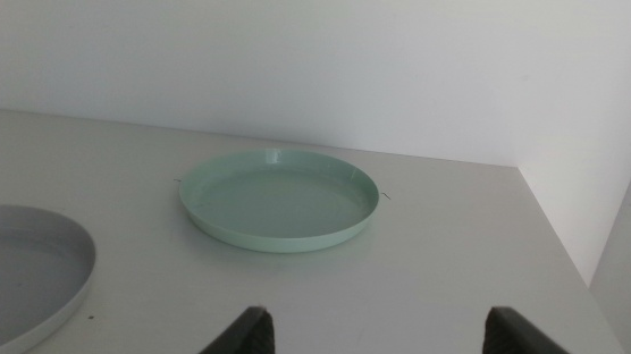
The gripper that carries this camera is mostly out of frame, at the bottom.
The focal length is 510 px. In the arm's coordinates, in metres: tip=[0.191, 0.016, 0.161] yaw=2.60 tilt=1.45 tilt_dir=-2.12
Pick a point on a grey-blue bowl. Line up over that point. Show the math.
Grey-blue bowl: pixel (26, 285)
Going straight down, the gripper lands: below the picture
Offset right in the picture ≈ -0.219 m
Offset up in the picture ≈ 0.196 m
Picture right, in the arm's axes = (cos(yaw), sin(yaw)) = (cos(2.60), sin(2.60)) = (-0.857, 0.516)
Picture up, in the arm's axes = (-sin(yaw), cos(yaw)) = (-0.516, -0.857)
Move = offset right · picture right + offset up · picture up = -0.219 · (-0.857, 0.516) + 0.196 · (-0.516, -0.857) = (0.087, -0.281) m
New position = tip + move = (0.191, 0.016) + (0.087, -0.281) = (0.278, -0.265) m
Length of the move = √(0.087² + (-0.281)²) = 0.294 m
Lined up before the move (within 0.02 m)? 0.294 ≥ 0.02, so no
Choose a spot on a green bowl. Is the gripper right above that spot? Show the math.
Green bowl: pixel (282, 202)
Going straight down, the gripper lands: below the picture
Offset right in the picture ≈ -0.064 m
Offset up in the picture ≈ 0.349 m
Picture right, in the arm's axes = (cos(yaw), sin(yaw)) = (cos(2.60), sin(2.60)) = (-0.857, 0.516)
Picture up, in the arm's axes = (-sin(yaw), cos(yaw)) = (-0.516, -0.857)
Move = offset right · picture right + offset up · picture up = -0.064 · (-0.857, 0.516) + 0.349 · (-0.516, -0.857) = (-0.125, -0.332) m
New position = tip + move = (0.191, 0.016) + (-0.125, -0.332) = (0.066, -0.316) m
Length of the move = √((-0.125)² + (-0.332)²) = 0.355 m
Lined up (within 0.02 m)? 0.355 ≥ 0.02, so no
